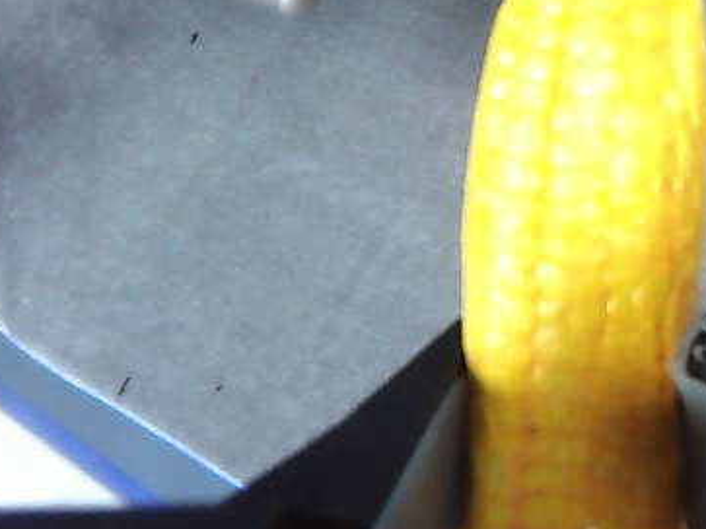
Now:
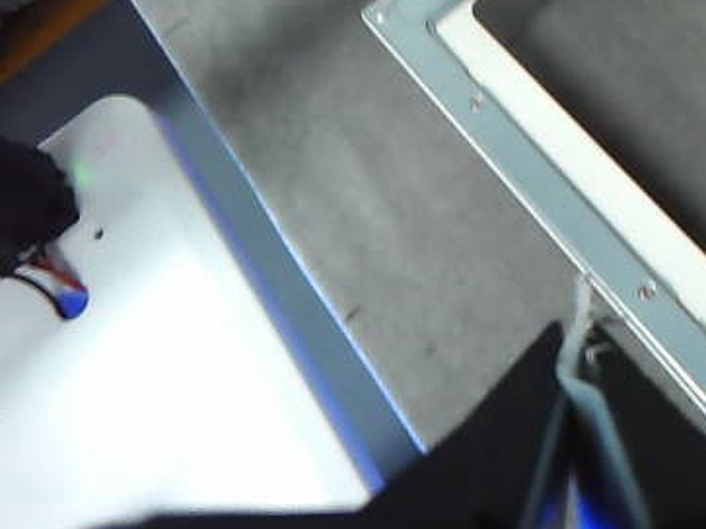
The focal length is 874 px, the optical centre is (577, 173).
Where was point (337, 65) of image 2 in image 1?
[16, 141]
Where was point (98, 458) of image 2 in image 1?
out of view
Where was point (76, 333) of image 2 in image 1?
out of view
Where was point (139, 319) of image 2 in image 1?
out of view
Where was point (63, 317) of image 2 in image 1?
out of view
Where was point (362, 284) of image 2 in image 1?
[122, 352]
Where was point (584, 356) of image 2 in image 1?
on the gripper
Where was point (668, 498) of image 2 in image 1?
on the gripper
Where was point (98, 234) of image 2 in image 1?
out of view
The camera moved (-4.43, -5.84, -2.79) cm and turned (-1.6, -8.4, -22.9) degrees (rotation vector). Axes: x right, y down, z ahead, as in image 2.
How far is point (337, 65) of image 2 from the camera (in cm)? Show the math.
Match in image 1: (16, 141)
Lens distortion: small
Without the rotation = (16, 141) rotated by (1.6, 8.4, 22.9) degrees = (233, -56)
Disparity in y = -56 - 65 = -121 px
Pixels from centre = -56 - 173 = -229 px
Depth = (focal length * move down - pixels from centre * move ahead) / disparity = (874 * (-5.84) - (-229) * (-2.79)) / (-121) = (-5104.16 - 638.91) / (-121) = -5743.07 / (-121) = 47.5 cm
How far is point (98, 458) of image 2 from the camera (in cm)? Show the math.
Match in image 1: out of view, so can't triangulate
Estimated depth ~ 42.2 cm
